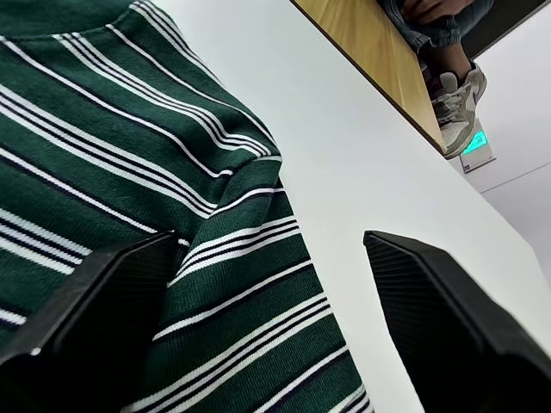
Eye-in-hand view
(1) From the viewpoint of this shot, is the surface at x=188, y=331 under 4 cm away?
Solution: No.
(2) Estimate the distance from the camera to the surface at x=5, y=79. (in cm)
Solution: 8.6 cm.
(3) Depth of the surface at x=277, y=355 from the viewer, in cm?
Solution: 9.8 cm.
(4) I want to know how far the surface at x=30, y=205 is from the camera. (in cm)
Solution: 7.7 cm.
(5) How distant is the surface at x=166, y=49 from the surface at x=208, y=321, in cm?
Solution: 13.8 cm.
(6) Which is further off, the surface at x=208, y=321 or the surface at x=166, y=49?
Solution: The surface at x=166, y=49.
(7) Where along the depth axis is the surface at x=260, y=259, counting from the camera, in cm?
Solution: 11.1 cm.
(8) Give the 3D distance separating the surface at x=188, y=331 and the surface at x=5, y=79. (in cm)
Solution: 10.6 cm.
